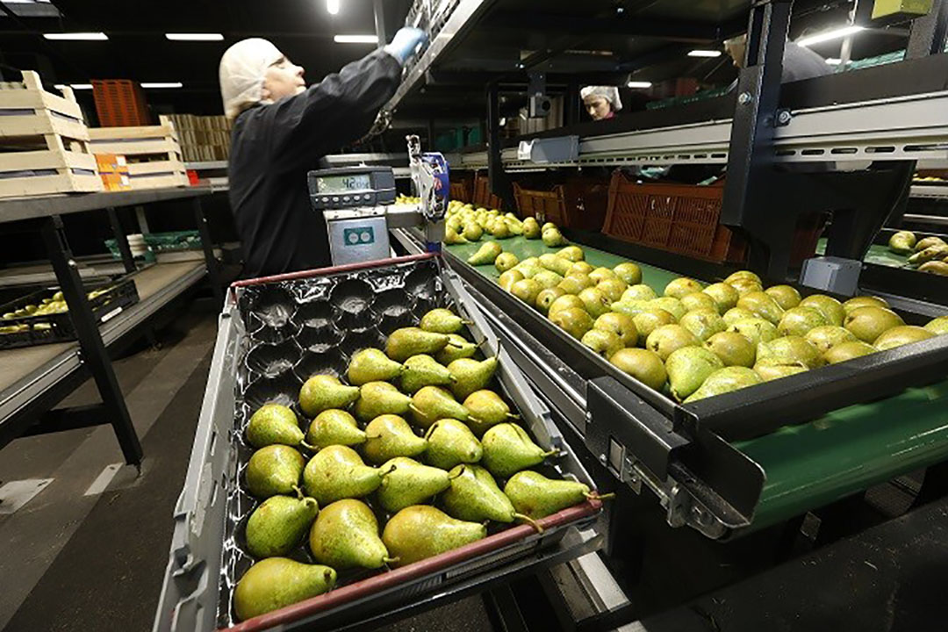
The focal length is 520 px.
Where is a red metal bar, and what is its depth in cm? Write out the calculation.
Position in the image: (331, 269)
Endpoints: (230, 284), (437, 254)
Apparent size = √((437 - 230)² + (284 - 254)²) = 209 px
Actual size ≈ 35.2 cm
Depth = focal length × actual size / apparent size = 520 × 35.2 / 209 = 87.6 cm
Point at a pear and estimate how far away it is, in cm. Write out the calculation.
Position in the image: (279, 585)
Endpoints: (234, 598), (333, 570)
Apparent size = √((333 - 234)² + (598 - 570)²) = 103 px
Actual size ≈ 10.3 cm
Depth = focal length × actual size / apparent size = 520 × 10.3 / 103 = 52.0 cm
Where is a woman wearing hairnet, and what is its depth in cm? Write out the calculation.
Position in the image: (294, 142)
Endpoints: (245, 275), (402, 28)
Apparent size = √((402 - 245)² + (275 - 28)²) = 293 px
Actual size ≈ 79.6 cm
Depth = focal length × actual size / apparent size = 520 × 79.6 / 293 = 141.3 cm
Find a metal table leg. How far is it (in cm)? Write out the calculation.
Position in the image: (91, 338)
Endpoints: (47, 221), (137, 465)
Apparent size = √((137 - 47)² + (465 - 221)²) = 260 px
Actual size ≈ 72.4 cm
Depth = focal length × actual size / apparent size = 520 × 72.4 / 260 = 144.8 cm
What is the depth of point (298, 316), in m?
0.851
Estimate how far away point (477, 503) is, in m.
0.585
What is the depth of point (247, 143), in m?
1.373
